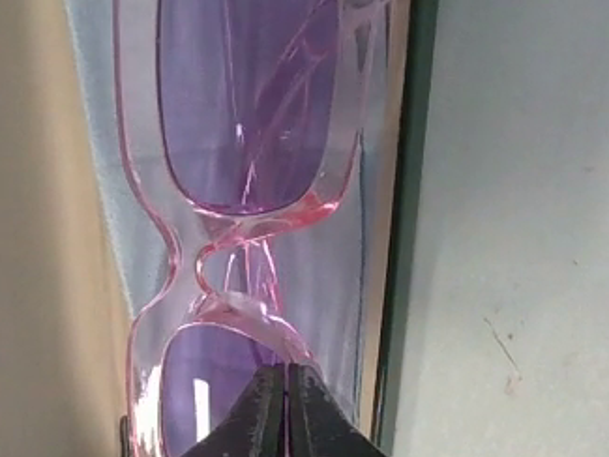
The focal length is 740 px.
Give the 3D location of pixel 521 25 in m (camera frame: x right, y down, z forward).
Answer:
(0.038, -0.035, 0.133)

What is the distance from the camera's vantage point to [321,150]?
0.471ft

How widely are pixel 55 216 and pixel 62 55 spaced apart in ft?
0.11

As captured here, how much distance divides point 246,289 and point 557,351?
0.213 ft

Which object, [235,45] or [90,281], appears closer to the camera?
[235,45]

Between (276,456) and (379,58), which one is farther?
(379,58)

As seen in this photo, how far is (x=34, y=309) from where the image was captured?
0.523 feet

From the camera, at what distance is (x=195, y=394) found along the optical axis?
160 mm

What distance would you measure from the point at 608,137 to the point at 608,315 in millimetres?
34

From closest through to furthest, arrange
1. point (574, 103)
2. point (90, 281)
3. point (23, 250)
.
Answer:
1. point (574, 103)
2. point (23, 250)
3. point (90, 281)

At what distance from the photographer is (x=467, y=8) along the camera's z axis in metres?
0.14

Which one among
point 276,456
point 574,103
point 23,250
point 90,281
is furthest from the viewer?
point 90,281

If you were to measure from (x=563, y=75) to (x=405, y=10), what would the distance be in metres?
0.03

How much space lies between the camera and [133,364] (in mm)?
167

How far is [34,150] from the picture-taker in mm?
153

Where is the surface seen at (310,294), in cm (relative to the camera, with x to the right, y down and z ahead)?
(0.1, 1.4, 15.4)

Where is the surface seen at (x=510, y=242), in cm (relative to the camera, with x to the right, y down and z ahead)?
(4.0, 0.3, 14.5)

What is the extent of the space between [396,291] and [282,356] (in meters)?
0.03

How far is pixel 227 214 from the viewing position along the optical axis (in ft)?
0.49

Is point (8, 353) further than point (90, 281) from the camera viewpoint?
No

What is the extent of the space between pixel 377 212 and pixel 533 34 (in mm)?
43

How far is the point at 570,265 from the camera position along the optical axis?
141 mm

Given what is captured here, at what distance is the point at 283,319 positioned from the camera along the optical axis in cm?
15.6
